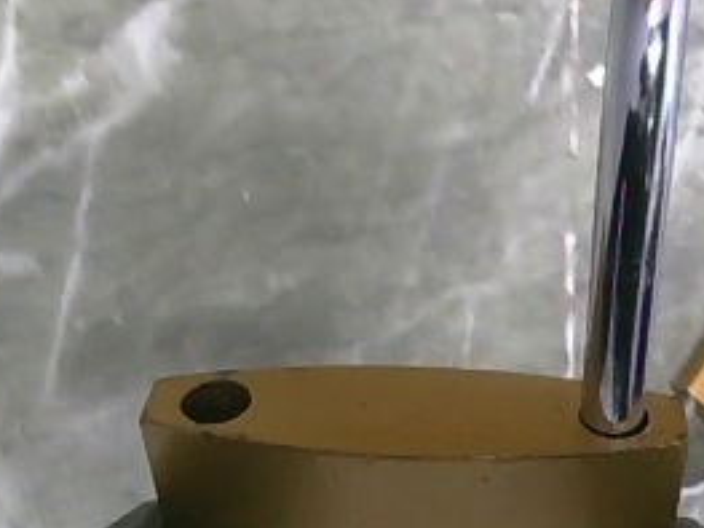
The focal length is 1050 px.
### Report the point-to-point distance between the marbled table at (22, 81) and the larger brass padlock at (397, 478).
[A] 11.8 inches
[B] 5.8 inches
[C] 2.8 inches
[B]

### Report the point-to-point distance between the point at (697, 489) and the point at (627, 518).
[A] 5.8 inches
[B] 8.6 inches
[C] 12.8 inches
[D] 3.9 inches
[B]

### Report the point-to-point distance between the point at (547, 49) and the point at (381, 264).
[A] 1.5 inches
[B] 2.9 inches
[B]

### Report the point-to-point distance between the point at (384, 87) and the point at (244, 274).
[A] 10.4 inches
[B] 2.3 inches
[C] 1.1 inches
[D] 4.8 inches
[B]

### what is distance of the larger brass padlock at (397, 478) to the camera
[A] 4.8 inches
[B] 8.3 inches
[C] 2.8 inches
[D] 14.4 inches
[A]

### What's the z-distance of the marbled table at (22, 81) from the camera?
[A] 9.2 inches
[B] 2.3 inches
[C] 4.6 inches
[A]

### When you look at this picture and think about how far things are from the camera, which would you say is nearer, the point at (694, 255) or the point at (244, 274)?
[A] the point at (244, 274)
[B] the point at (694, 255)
[A]

